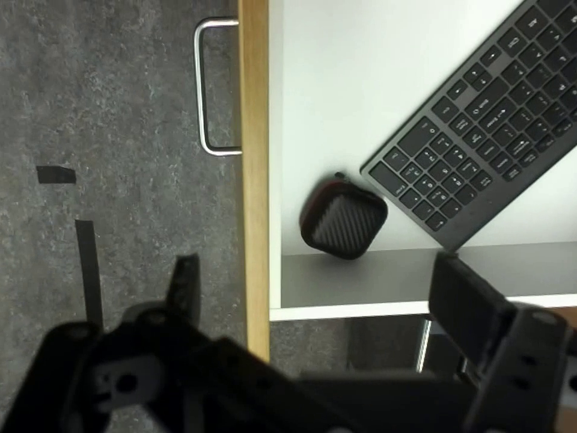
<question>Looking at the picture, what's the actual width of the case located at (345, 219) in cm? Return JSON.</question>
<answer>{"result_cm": 7.4}</answer>
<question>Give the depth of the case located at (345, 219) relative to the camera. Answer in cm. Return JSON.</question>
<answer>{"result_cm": 41.3}</answer>
